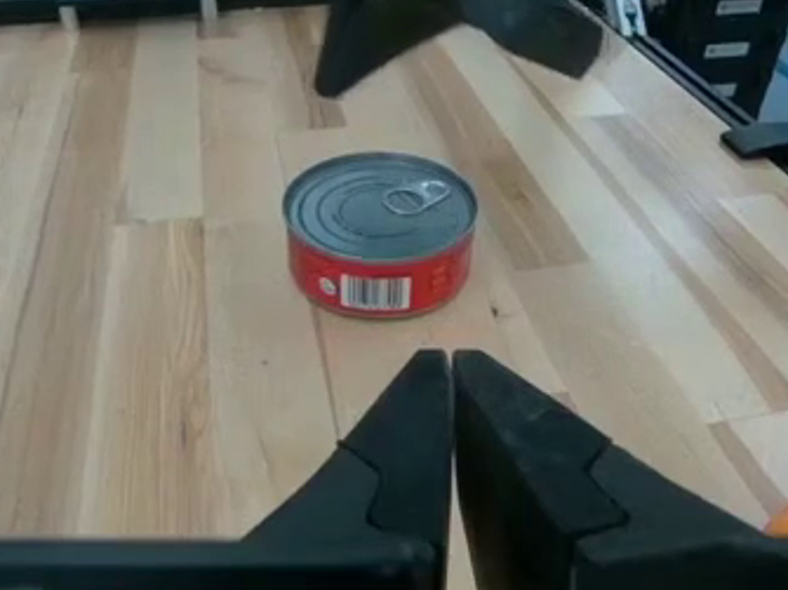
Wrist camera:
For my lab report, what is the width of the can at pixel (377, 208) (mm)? About 76 millimeters
